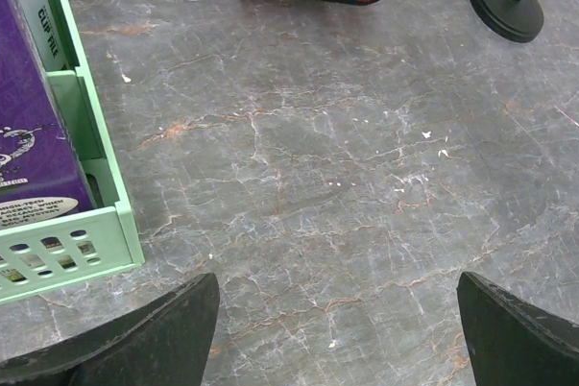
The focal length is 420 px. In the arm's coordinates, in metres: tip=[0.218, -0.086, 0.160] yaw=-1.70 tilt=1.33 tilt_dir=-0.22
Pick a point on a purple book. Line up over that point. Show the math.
Purple book: at (7, 181)
Going straight down, the gripper lands at: (263, 348)
Gap right in the picture ~ -0.123 m
Gap up in the picture ~ 0.041 m
Picture right, in the arm's axes = (cos(yaw), sin(yaw)) = (cos(-1.70), sin(-1.70)) = (-0.129, -0.992)
Picture up, in the arm's axes = (-sin(yaw), cos(yaw)) = (0.992, -0.129)
Move = gap right * picture right + gap up * picture up = -0.123 * (-0.129, -0.992) + 0.041 * (0.992, -0.129) = (0.057, 0.117) m
New position = tip + move = (0.218, -0.086) + (0.057, 0.117) = (0.275, 0.031) m
Distance to move = sqrt(0.057**2 + 0.117**2) = 0.130 m
Lined up before moving (within 0.02 m)? 0.130 >= 0.02, so no
